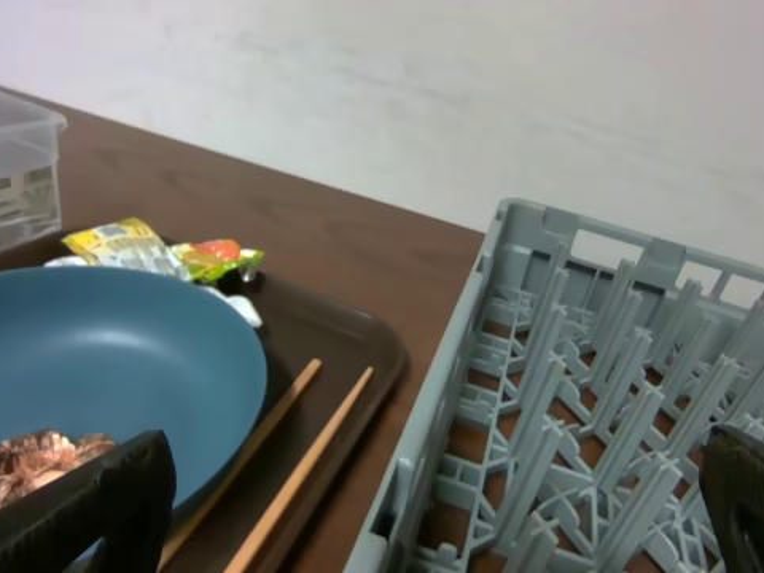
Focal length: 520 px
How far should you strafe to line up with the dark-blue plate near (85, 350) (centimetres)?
21.8cm to the left
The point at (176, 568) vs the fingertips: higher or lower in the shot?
lower
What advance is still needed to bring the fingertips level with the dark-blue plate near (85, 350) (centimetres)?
19.5cm
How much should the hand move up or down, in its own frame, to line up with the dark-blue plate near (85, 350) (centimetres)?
9.6cm down
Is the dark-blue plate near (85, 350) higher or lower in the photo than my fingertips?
higher
